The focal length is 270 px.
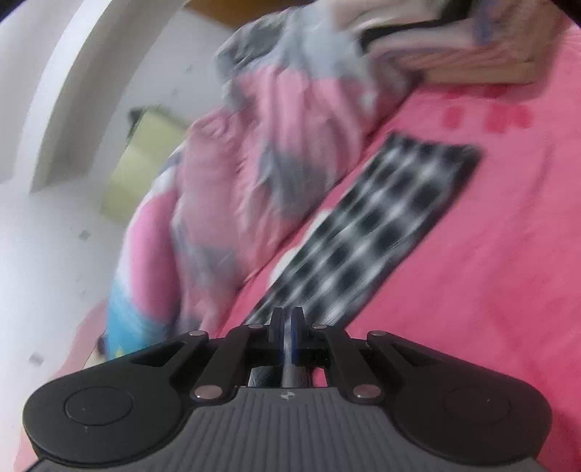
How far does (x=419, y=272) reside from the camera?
0.202m

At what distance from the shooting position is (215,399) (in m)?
0.053

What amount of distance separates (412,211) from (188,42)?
2.605 metres

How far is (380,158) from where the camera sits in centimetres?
38.2

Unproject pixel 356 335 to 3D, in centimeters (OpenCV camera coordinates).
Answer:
(6.1, 7.9, 22.7)

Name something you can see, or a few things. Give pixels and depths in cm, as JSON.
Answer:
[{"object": "plaid trousers", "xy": [382, 224], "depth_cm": 29.3}]

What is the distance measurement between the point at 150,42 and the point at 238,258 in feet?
8.355

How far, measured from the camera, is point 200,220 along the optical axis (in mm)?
627

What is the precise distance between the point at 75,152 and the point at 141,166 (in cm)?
119.6

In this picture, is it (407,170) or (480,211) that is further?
(407,170)

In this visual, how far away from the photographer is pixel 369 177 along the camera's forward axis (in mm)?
383

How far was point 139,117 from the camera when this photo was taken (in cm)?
178.4

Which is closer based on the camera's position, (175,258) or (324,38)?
(324,38)

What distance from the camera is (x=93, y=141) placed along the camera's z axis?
214.8 cm

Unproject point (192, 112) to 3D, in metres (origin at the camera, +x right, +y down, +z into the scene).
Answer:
(-0.849, -1.201, 2.129)

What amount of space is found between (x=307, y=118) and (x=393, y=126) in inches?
5.91

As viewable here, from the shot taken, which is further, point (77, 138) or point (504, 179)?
point (77, 138)

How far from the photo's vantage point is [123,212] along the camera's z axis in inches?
82.30
